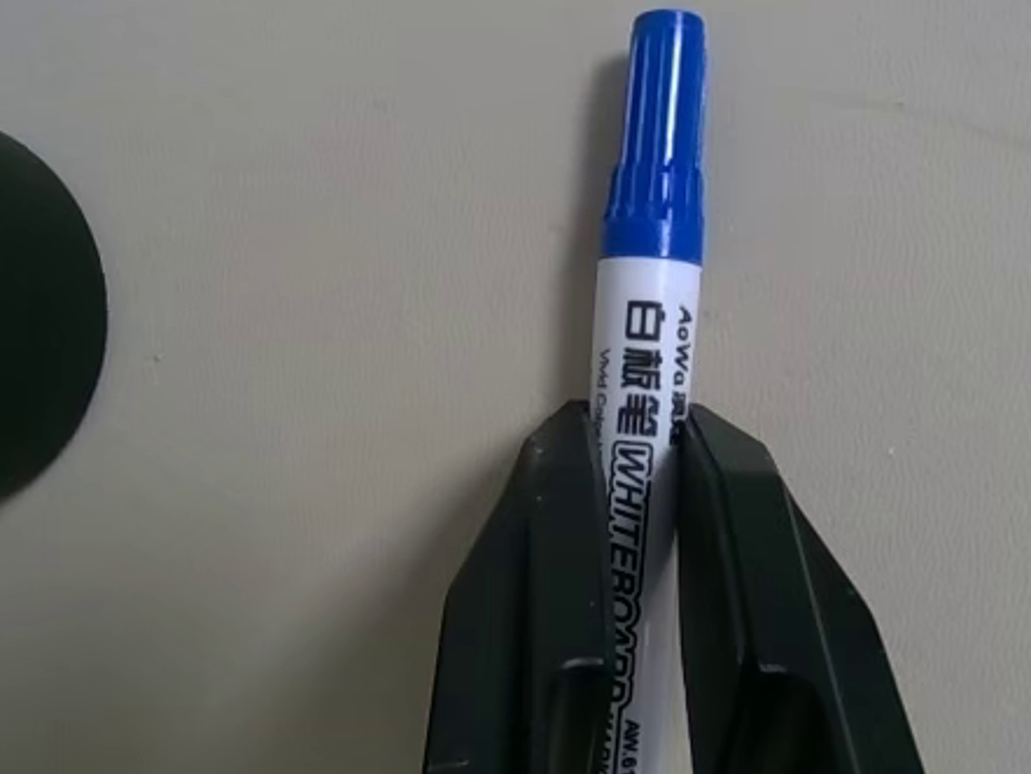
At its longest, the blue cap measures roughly 3.0 centimeters.
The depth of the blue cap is 11.1 centimeters.
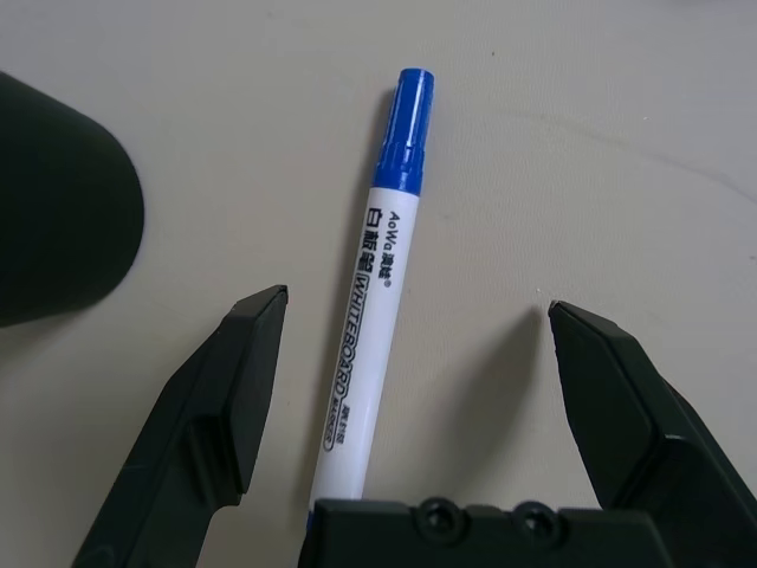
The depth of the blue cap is 12.5 centimeters.
